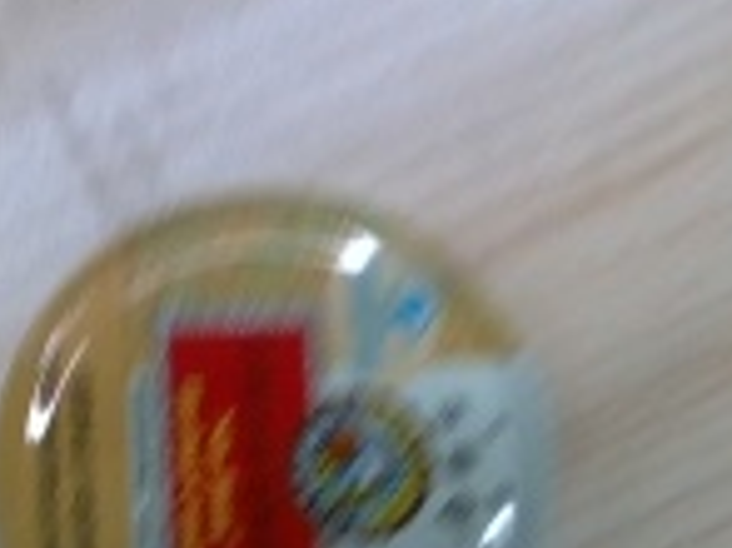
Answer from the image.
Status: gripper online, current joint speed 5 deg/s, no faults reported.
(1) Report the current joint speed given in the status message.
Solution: 5 deg/s
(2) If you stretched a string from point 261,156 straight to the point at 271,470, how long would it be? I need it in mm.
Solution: 50 millimeters
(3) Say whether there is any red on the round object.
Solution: Yes, it has a red rectangular patch on it.
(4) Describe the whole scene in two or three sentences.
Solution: A rounded, shiny object with a tan, red and pale blue printed surface sits at the lower left, partly cut off by the photo's edge. It rests on a pale surface with streaks like wood grain. Nothing else is clearly visible around it.
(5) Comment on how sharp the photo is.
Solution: The photo is quite blurry, so the printed details can't be read.
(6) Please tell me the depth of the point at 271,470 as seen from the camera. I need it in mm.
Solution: 133 millimeters
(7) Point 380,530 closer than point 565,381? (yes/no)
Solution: Yes
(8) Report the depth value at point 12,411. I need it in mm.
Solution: 132 millimeters
